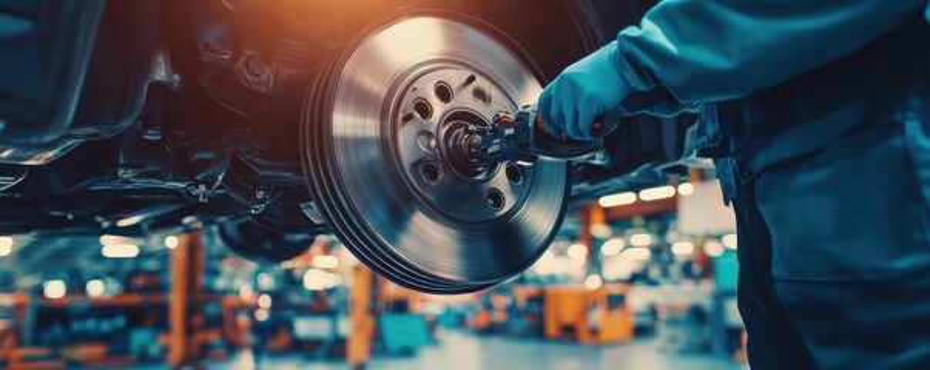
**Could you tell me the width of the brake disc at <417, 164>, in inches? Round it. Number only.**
12

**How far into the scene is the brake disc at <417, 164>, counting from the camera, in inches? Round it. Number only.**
52

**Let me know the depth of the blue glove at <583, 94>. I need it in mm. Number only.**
1101

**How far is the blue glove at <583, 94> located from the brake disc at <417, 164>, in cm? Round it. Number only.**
29

